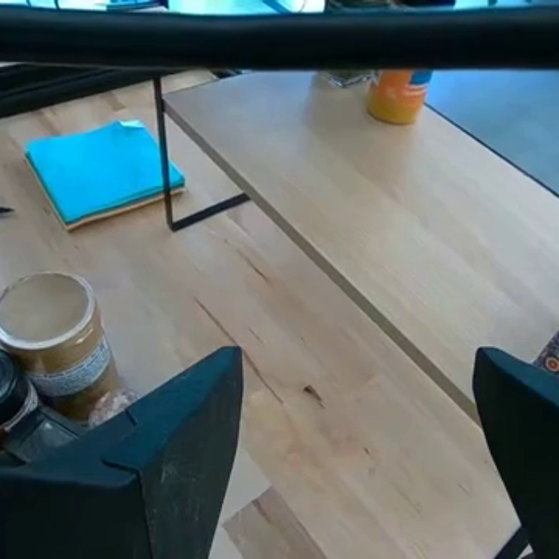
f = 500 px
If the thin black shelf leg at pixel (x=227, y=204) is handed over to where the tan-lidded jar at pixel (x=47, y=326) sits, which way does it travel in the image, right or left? Left
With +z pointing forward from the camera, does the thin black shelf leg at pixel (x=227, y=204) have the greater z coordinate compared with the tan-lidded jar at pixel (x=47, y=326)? Yes
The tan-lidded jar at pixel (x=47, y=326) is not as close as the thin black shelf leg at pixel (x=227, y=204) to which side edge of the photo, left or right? Right
